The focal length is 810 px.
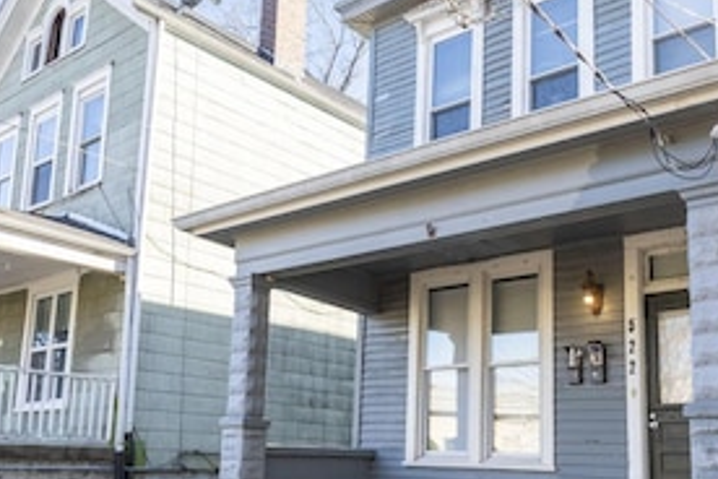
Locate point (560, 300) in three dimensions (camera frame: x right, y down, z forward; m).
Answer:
(1.82, 0.56, 7.13)

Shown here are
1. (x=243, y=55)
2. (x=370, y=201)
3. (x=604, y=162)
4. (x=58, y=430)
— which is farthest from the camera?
(x=243, y=55)

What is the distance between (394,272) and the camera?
8.32 meters

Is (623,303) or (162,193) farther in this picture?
(162,193)

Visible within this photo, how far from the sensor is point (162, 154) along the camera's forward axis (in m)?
11.0

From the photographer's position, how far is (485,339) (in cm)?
758

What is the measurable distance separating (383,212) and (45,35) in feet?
31.0

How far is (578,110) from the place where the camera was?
507 centimetres

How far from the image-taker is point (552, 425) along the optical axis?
22.5 ft

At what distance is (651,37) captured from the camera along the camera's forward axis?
7.03 metres

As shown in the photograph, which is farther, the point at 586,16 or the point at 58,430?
the point at 58,430

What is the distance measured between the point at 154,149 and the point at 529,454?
21.3 feet

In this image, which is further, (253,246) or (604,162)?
(253,246)

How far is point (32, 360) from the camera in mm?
11933

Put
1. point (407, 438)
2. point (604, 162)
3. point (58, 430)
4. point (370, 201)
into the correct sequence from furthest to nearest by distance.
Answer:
point (58, 430), point (407, 438), point (370, 201), point (604, 162)

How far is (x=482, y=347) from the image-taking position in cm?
756

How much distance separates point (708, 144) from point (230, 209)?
4206mm

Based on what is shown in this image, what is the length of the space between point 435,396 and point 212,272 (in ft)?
14.7

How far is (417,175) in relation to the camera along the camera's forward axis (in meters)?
6.01

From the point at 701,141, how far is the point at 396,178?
224cm

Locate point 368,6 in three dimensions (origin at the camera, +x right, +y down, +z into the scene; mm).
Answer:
(131, -2537, 9316)

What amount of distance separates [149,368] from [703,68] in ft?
25.5

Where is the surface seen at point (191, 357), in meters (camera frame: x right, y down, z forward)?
(-2.20, 1.60, 10.76)
